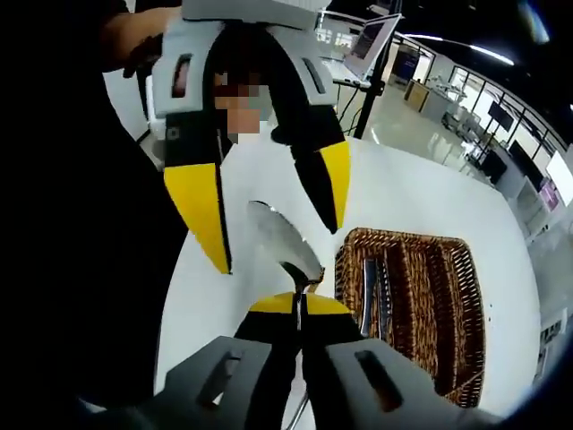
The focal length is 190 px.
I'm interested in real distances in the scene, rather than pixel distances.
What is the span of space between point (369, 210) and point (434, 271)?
0.165m

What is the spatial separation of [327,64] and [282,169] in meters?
0.489

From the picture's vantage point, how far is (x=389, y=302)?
0.215m

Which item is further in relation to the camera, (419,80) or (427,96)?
(419,80)

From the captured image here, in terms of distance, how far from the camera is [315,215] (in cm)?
30.5

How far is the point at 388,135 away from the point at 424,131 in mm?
1477

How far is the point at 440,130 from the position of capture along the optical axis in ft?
11.244

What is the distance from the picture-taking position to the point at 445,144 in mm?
2924

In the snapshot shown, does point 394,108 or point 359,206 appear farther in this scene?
point 394,108

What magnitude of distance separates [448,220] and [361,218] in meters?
0.239

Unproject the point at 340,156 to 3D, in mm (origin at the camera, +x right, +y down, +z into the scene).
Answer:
(26, -32, 110)

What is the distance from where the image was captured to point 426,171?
1.439ft

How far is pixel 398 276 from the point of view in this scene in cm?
21.8

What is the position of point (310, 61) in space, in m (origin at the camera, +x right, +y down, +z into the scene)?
(0.008, -0.090, 0.090)

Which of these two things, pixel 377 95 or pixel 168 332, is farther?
pixel 377 95

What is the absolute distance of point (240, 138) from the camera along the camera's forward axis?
420 mm

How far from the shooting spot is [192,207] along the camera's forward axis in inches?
3.05

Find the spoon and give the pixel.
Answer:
[286,245]
